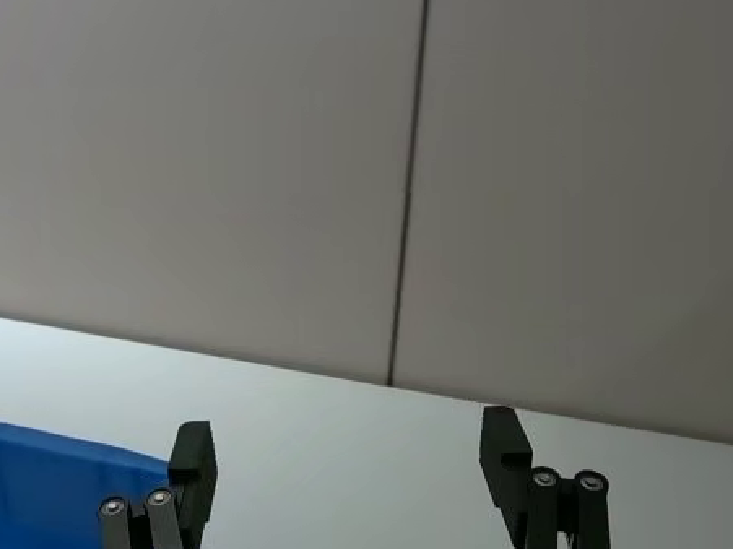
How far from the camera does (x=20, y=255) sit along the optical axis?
627 millimetres

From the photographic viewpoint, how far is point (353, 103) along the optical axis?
501mm

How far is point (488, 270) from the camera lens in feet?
1.748

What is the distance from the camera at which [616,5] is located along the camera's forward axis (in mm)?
439

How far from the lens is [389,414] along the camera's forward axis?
0.547 meters

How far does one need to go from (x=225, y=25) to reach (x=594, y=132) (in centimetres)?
29.3

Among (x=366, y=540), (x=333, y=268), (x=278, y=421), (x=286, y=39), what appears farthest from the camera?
(x=333, y=268)

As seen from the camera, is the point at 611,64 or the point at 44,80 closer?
the point at 611,64

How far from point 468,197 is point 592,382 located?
7.58 inches

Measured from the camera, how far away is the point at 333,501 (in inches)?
17.78

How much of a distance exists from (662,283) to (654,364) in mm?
73

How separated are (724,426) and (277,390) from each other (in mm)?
375

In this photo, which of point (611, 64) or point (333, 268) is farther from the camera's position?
point (333, 268)

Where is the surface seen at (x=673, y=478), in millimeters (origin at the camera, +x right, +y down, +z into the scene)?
(233, 155, 498)

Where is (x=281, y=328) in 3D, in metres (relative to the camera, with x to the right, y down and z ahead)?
(-0.079, 0.051, 0.596)

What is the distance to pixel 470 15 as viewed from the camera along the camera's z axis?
0.460 m

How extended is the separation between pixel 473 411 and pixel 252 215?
0.843 feet

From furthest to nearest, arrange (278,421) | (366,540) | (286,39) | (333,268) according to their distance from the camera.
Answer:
(333,268) → (278,421) → (286,39) → (366,540)

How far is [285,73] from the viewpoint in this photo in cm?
50.3

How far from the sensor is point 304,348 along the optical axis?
1.965 ft

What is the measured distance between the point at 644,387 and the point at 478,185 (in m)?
0.220

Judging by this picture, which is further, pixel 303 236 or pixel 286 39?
pixel 303 236

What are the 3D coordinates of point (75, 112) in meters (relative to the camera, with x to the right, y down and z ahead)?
(-0.260, -0.144, 0.554)
